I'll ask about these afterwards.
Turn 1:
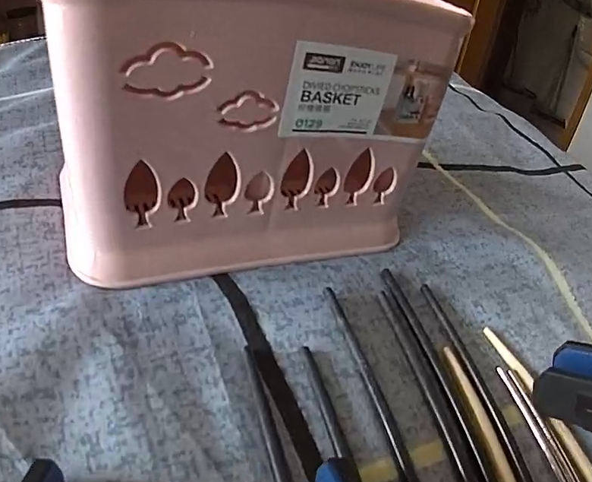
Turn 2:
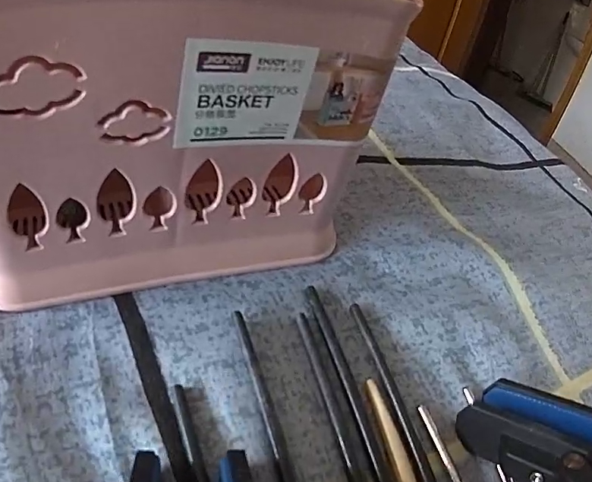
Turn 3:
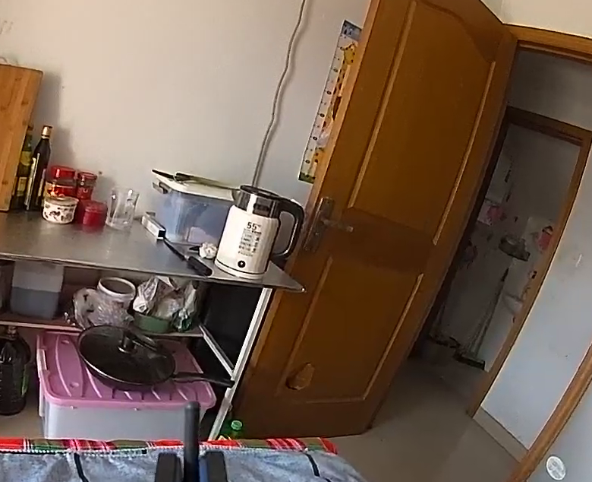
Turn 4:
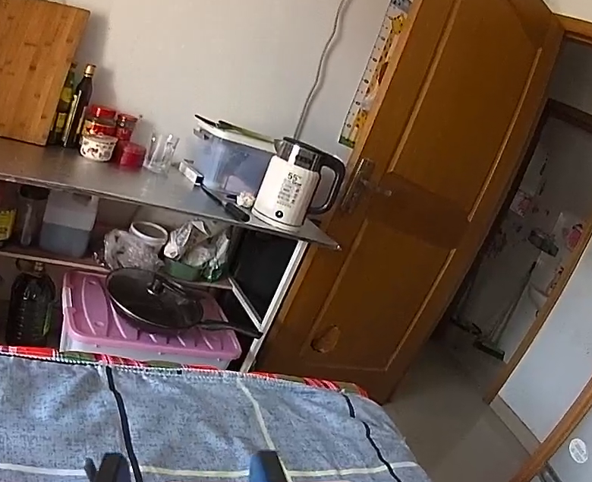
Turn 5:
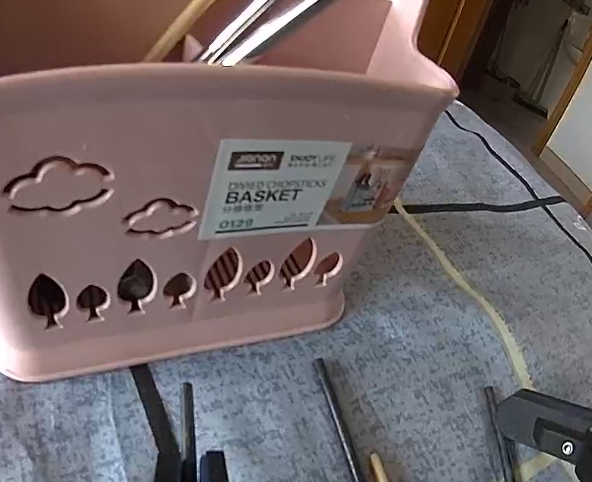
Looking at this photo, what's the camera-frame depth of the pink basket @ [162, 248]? 12.8 cm
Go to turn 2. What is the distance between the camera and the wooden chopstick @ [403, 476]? 12.9 cm
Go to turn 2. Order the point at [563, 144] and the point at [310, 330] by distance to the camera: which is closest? the point at [310, 330]
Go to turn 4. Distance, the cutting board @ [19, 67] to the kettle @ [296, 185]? 86.4 cm
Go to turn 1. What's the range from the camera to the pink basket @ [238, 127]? 14.6 cm
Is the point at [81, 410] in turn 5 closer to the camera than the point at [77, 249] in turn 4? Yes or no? yes
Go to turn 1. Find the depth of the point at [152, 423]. 11.9 cm
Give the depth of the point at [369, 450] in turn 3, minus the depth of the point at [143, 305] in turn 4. 74.6 cm
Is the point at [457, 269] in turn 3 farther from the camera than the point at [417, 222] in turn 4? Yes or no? yes
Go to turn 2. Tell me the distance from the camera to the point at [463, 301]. 19.6 cm
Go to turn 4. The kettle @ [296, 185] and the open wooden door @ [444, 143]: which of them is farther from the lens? the open wooden door
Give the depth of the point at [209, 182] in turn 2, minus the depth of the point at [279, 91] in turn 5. 4.3 cm
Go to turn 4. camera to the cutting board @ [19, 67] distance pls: 112.4 cm
